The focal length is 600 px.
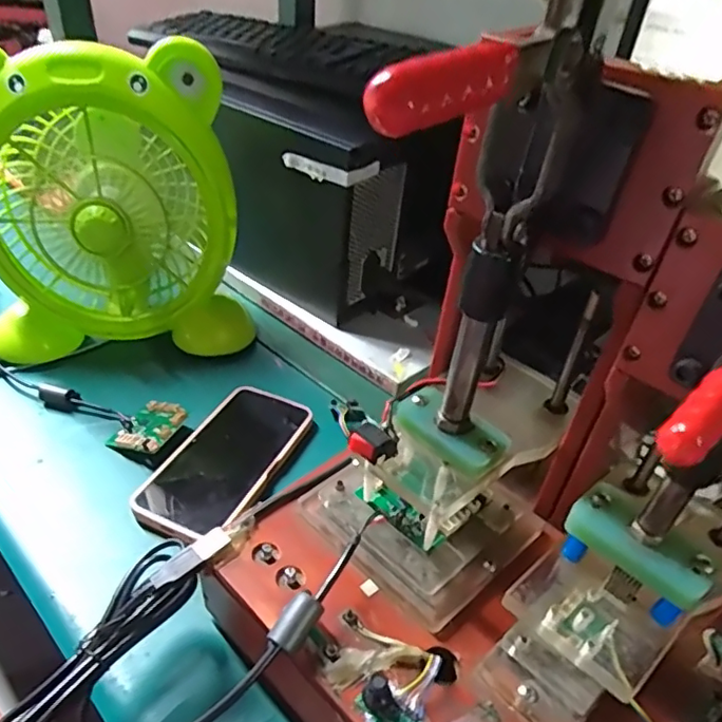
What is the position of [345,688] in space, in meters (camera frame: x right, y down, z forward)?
(-0.007, 0.161, 0.278)

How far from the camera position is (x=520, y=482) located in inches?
16.33

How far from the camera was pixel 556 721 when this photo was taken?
269 millimetres

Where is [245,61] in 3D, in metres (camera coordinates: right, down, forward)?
(-0.127, -0.318, 0.683)

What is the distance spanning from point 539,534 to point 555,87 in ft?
0.790

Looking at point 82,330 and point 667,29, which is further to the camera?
point 82,330

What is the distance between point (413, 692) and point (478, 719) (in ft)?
0.106

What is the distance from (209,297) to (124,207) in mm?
123

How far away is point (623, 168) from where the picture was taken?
0.261 m

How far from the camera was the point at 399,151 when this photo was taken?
59.1cm

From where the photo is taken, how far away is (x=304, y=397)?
23.13 inches

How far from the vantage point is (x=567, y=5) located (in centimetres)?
21.7

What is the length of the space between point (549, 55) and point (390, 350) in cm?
41.4

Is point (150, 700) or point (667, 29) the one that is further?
point (667, 29)

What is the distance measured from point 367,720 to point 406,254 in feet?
1.698

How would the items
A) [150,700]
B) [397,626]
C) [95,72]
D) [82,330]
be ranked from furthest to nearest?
1. [82,330]
2. [95,72]
3. [150,700]
4. [397,626]

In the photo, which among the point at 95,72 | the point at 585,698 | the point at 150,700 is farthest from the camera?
the point at 95,72

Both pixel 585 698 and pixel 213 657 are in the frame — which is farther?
pixel 213 657

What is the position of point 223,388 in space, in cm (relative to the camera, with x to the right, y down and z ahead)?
(-14.1, 3.0, 60.3)

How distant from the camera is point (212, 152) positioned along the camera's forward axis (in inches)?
21.29

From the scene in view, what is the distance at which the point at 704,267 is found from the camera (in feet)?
0.834

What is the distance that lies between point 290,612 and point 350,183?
0.384 meters

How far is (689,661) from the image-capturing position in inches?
11.89
